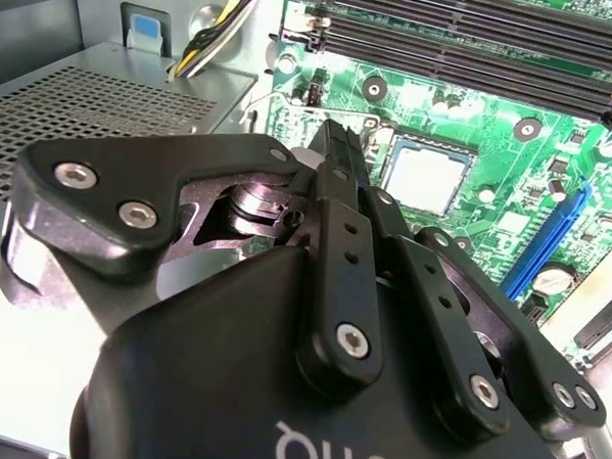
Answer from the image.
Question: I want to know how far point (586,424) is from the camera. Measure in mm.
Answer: Depth: 88 millimeters.

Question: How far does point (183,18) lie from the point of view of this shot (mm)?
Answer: I'd estimate 198 millimeters.

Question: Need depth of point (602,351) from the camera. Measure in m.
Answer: Point (602,351) sits about 0.27 meters away.

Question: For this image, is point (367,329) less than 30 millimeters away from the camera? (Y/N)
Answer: N

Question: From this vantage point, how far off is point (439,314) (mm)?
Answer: The depth is 87 millimeters.

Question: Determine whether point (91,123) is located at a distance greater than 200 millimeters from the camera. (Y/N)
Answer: N

